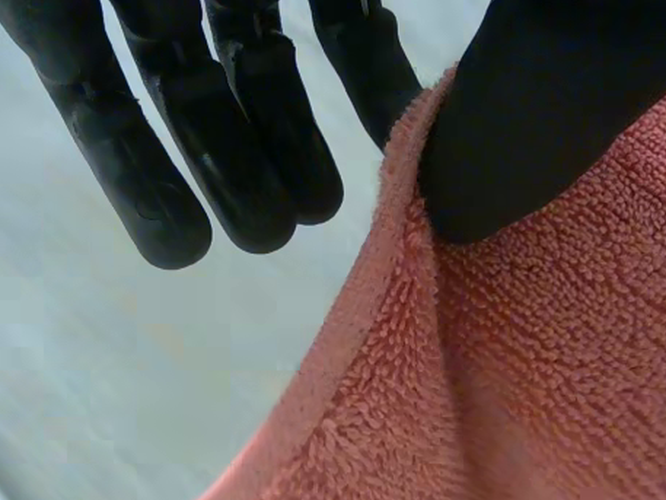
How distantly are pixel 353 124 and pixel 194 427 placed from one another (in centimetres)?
34.9

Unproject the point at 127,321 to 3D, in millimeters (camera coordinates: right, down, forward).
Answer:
(-212, 74, 586)

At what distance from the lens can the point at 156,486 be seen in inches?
21.30

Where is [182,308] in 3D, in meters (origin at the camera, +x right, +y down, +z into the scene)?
(-0.154, 0.060, 0.582)

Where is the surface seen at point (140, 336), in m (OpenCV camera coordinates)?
(-0.197, 0.088, 0.580)

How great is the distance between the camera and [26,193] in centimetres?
63.3

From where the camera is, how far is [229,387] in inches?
21.83

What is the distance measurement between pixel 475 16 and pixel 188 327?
456mm

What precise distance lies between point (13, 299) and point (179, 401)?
221 mm

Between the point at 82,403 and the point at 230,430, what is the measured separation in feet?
0.523

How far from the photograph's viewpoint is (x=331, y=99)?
0.622 metres

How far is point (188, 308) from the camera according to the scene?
1.908ft

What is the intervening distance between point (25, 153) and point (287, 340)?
0.374m

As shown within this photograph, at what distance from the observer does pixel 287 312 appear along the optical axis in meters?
0.567

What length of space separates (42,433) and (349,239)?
1.201 ft

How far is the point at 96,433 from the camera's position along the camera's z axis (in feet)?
1.841

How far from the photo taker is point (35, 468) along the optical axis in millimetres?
560

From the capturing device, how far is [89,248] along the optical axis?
0.610m
